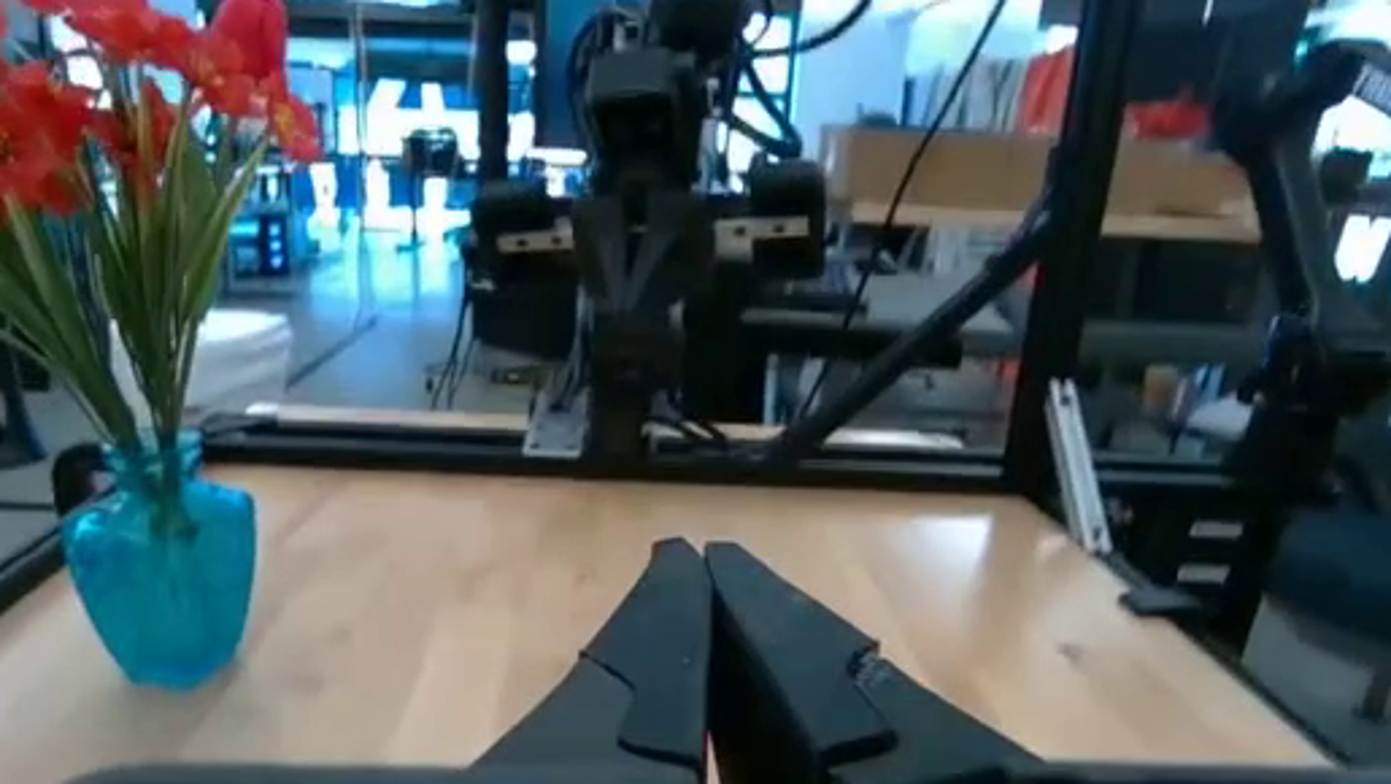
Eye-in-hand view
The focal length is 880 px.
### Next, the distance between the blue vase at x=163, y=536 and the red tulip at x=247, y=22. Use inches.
The distance is about 9.5 inches.

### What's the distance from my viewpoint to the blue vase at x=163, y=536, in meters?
I'd estimate 0.428 meters.

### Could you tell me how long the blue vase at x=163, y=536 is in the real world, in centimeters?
About 12.6 centimeters.

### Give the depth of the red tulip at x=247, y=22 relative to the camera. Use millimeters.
It's roughly 363 millimeters from the lens.

